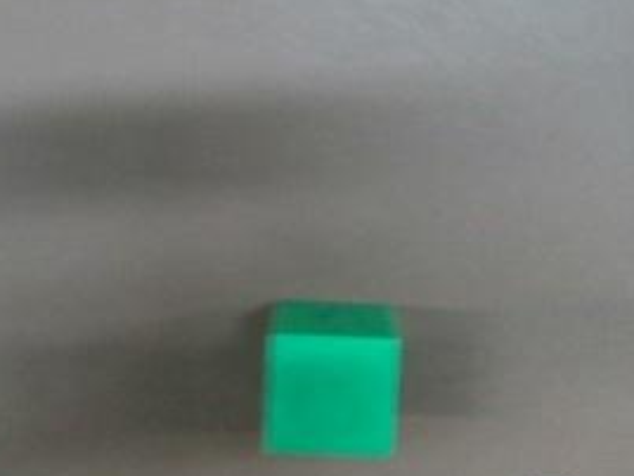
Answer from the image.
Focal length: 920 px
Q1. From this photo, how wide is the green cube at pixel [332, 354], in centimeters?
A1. 3.6cm or so.

